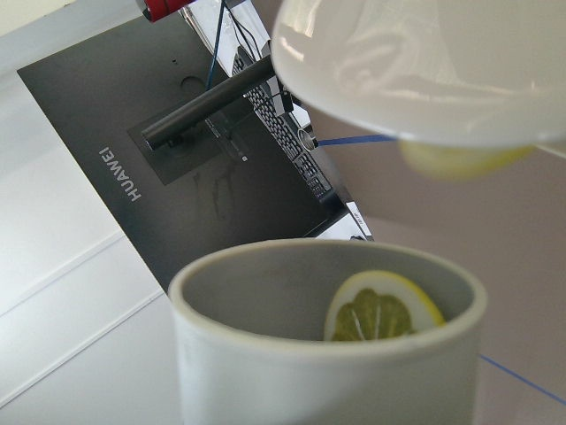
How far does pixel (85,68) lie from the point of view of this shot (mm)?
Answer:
740 mm
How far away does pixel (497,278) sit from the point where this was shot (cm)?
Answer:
49.8 cm
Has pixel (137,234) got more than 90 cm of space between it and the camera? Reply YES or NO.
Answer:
NO
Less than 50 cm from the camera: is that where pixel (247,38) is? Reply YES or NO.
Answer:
NO
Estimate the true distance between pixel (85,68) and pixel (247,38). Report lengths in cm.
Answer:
36.2 cm
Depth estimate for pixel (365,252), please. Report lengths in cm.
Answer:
16.5 cm
